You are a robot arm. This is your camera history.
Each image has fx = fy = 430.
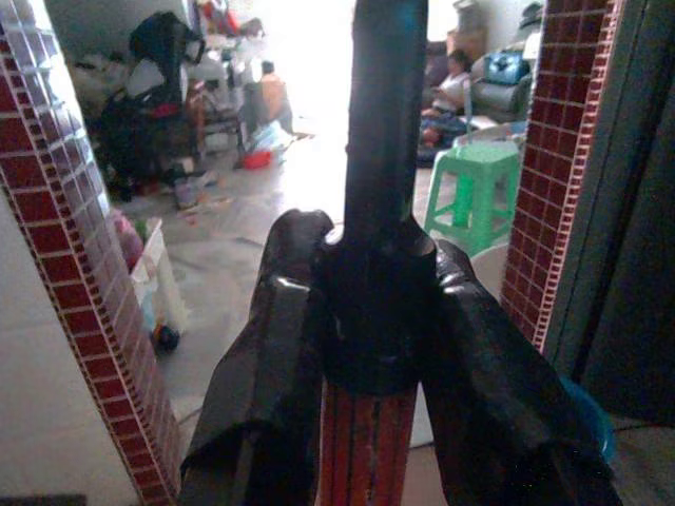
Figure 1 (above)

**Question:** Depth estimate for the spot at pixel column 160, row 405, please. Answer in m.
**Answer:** 0.929 meters

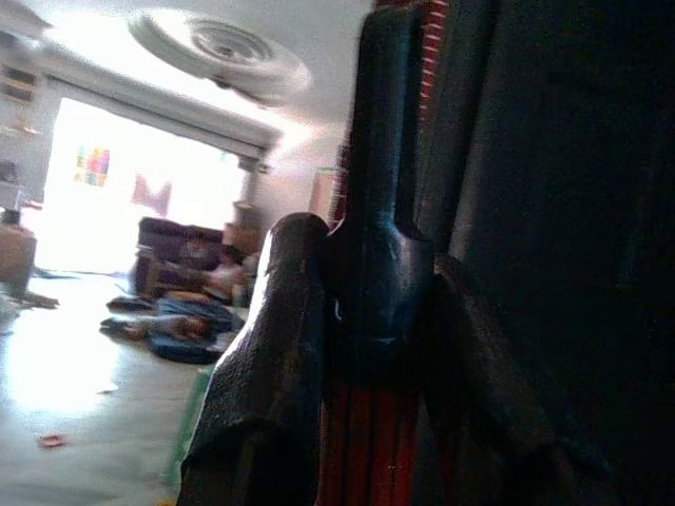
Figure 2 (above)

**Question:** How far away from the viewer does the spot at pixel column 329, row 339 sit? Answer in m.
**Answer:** 0.079 meters

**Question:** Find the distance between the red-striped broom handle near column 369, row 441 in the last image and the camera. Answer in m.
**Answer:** 0.083 meters

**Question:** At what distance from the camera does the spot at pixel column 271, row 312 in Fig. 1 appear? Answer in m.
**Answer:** 0.070 meters

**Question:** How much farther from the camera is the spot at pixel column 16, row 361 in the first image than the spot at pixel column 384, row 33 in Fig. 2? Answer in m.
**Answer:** 0.644 meters

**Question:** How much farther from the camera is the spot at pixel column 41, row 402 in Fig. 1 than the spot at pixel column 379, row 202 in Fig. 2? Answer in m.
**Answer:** 0.686 meters

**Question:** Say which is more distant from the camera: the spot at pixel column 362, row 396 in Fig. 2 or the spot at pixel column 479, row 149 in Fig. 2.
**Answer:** the spot at pixel column 479, row 149 in Fig. 2

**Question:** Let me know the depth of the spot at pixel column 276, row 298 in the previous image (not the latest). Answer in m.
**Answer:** 0.073 meters

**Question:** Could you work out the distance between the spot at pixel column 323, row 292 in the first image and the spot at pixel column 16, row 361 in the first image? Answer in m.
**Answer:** 0.855 meters

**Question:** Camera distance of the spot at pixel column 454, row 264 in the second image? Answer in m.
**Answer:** 0.085 meters

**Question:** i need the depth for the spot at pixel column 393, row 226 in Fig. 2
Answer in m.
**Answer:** 0.075 meters

